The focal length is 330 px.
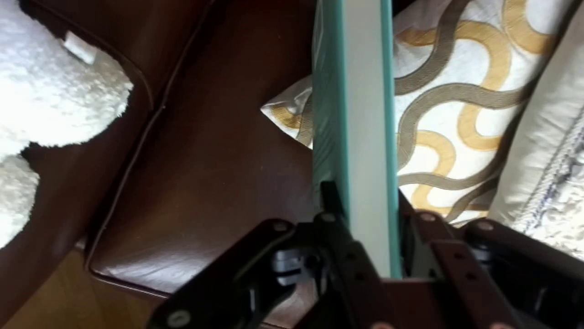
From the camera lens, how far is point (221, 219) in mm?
443

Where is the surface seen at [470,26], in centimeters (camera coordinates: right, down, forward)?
(18.7, -14.8, 35.7)

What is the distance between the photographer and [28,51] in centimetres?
16.7

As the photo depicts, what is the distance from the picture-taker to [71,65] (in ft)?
0.605

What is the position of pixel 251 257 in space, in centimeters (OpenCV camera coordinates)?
(-1.3, 2.8, 10.3)

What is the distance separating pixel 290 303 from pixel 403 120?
1.073 ft

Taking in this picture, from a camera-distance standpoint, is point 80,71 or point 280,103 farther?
point 280,103

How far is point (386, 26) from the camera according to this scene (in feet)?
0.450

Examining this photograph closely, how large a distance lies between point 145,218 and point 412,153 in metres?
0.340

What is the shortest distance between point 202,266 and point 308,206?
0.543ft

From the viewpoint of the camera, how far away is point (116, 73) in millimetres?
215

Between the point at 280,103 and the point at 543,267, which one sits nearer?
the point at 543,267

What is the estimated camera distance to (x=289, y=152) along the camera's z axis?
466 mm

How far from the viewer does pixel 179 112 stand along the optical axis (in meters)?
0.446

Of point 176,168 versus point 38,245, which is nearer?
point 38,245

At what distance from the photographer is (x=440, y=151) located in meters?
0.409

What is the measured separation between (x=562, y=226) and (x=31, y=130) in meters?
0.459

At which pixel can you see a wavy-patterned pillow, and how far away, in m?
(456, 109), 0.382 m

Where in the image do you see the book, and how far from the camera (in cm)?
(367, 114), 13.5 cm
